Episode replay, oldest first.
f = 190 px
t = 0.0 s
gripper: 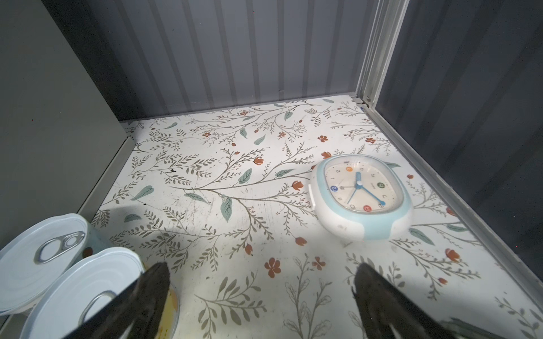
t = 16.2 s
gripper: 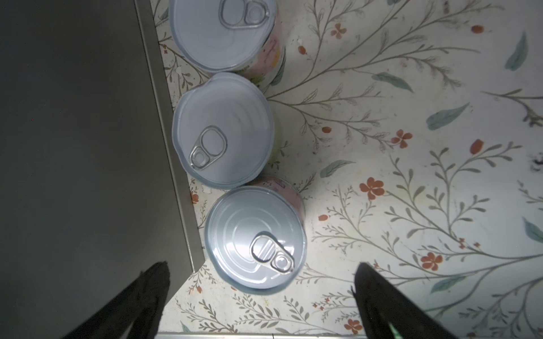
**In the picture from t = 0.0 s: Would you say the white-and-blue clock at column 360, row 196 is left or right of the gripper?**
right

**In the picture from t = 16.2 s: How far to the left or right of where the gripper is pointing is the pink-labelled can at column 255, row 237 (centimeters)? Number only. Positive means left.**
0.3

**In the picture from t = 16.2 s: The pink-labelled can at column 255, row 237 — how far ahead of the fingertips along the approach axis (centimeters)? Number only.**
3.5

